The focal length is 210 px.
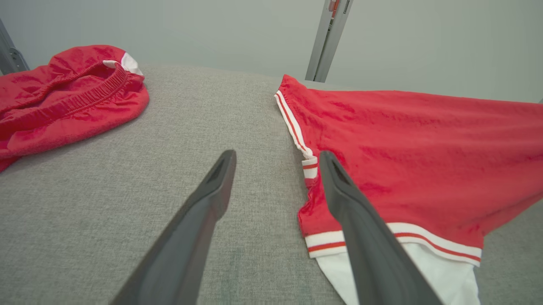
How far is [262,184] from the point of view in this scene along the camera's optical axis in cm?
20.2

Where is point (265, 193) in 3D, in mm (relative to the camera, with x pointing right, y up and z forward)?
(-5, -45, 195)

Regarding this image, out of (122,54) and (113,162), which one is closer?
(113,162)

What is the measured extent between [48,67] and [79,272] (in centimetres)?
26.9

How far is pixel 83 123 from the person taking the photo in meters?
0.205

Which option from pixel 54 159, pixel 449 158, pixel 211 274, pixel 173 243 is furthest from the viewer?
pixel 449 158

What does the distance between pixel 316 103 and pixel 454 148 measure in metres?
0.175

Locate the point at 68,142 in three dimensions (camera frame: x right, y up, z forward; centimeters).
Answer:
(-19.7, 0.3, 19.5)

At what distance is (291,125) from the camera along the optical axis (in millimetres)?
268

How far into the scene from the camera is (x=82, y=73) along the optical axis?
24.8 centimetres

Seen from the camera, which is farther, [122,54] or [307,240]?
[122,54]

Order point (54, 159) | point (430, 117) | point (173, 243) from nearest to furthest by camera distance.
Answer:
point (173, 243)
point (54, 159)
point (430, 117)

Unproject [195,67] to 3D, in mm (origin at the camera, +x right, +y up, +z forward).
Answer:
(-145, 152, 397)

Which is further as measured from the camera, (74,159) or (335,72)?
(335,72)

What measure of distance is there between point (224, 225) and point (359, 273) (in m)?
0.128

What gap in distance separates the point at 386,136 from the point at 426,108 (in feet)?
0.304

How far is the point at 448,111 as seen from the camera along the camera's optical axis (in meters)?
0.290

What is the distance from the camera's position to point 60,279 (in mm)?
128

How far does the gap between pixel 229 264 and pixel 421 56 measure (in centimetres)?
85.5

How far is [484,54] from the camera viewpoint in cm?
68.0

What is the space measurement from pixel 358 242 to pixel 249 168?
0.156 meters

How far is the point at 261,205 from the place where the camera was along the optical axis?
18.7cm

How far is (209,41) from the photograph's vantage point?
640mm
